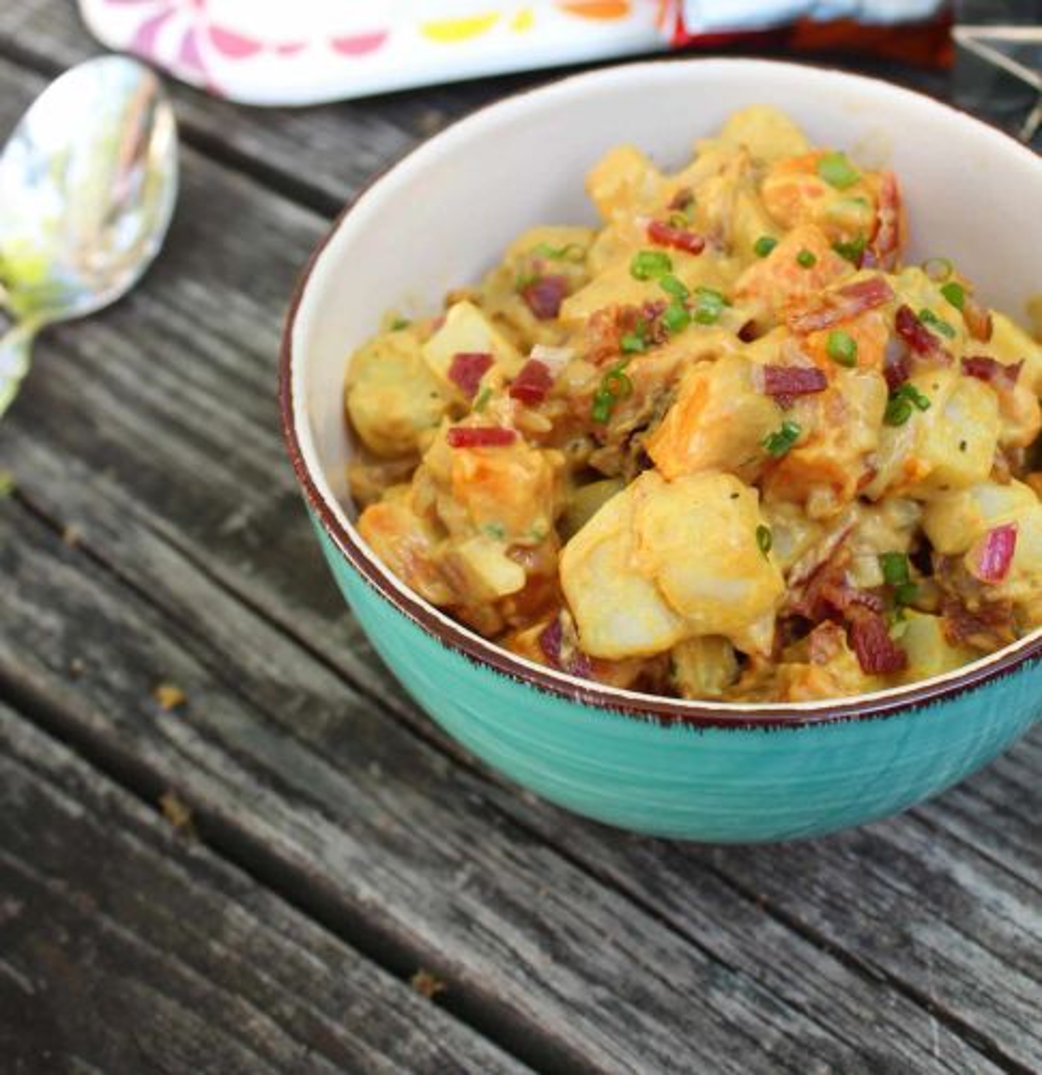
Q: When you look at this picture and think about how far things are from the camera, which would you say is nearer, the point at x=381, y=701 or the diced potato piece at x=615, y=590?
A: the diced potato piece at x=615, y=590
Q: How far away does the bacon bit at x=843, y=304 sit from the point where this was shot? A rough figure will do.
A: 408 millimetres
Q: At what distance from the camera does the point at x=325, y=338 appear? A rough figure will do.
A: 443 millimetres
